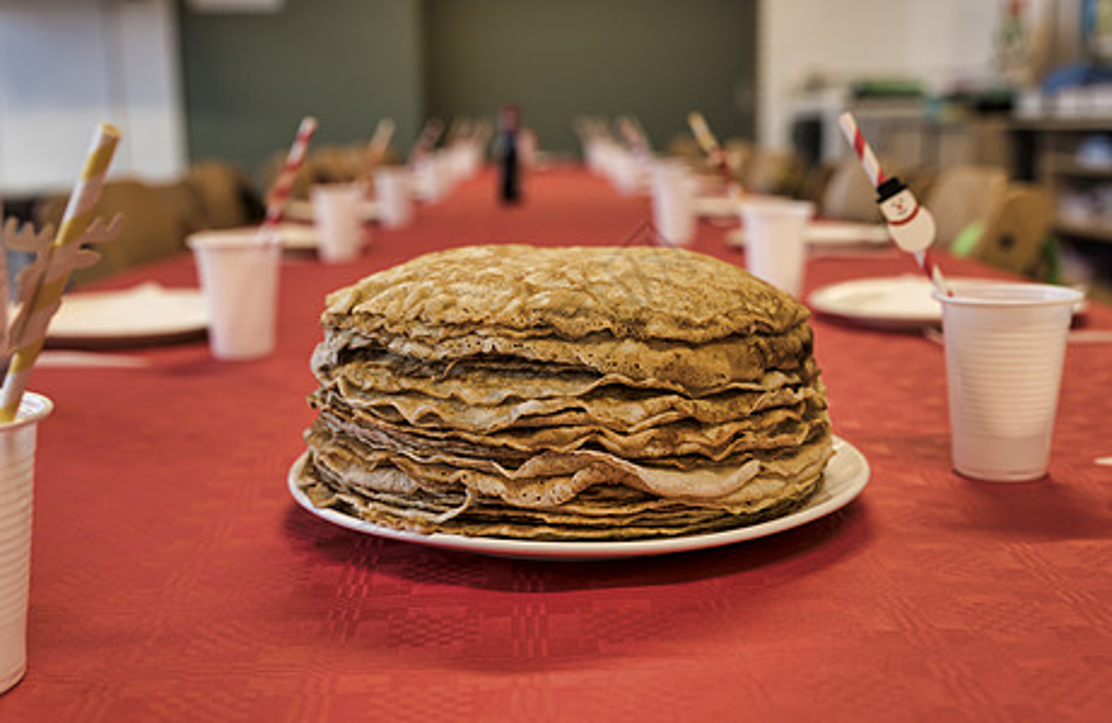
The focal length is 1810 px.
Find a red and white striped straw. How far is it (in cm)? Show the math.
Pixel: (876, 184)
Endpoints: (843, 114), (946, 295)
Apparent span = √((946 - 843)² + (295 - 114)²) = 208 px
Physical span ≈ 10.3 cm
Depth = focal length · physical span / apparent span = 1810 · 10.3 / 208 = 89.6 cm
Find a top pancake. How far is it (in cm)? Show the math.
Pixel: (565, 295)
Endpoints: (334, 295), (806, 309)
Apparent span = √((806 - 334)² + (309 - 295)²) = 472 px
Physical span ≈ 21.3 cm
Depth = focal length · physical span / apparent span = 1810 · 21.3 / 472 = 81.7 cm
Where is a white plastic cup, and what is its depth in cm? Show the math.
Pixel: (1004, 377)
Endpoints: (997, 480), (1011, 285)
Apparent span = √((1011 - 997)² + (480 - 285)²) = 196 px
Physical span ≈ 9.7 cm
Depth = focal length · physical span / apparent span = 1810 · 9.7 / 196 = 89.6 cm
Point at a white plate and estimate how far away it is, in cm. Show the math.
Pixel: (814, 509)
Endpoints: (307, 509), (857, 495)
Apparent span = √((857 - 307)² + (509 - 495)²) = 550 px
Physical span ≈ 26.1 cm
Depth = focal length · physical span / apparent span = 1810 · 26.1 / 550 = 85.9 cm
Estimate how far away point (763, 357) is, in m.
0.819
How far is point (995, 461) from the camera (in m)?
0.915
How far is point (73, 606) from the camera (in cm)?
77.1
